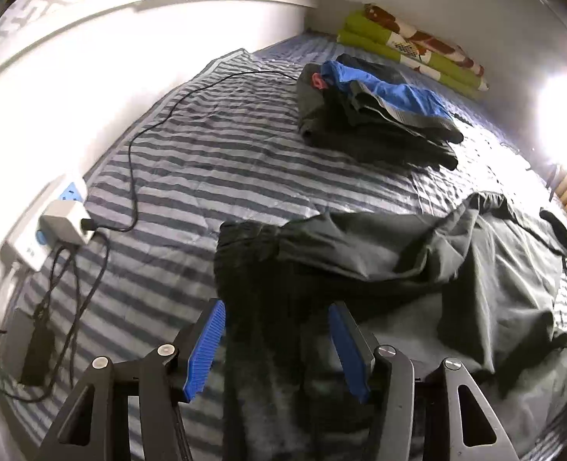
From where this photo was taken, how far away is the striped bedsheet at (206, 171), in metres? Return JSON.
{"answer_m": 0.263}

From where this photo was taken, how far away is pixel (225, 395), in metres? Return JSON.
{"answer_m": 0.139}

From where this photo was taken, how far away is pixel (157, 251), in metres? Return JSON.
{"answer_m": 0.200}

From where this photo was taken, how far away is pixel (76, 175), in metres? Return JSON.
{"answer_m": 0.210}

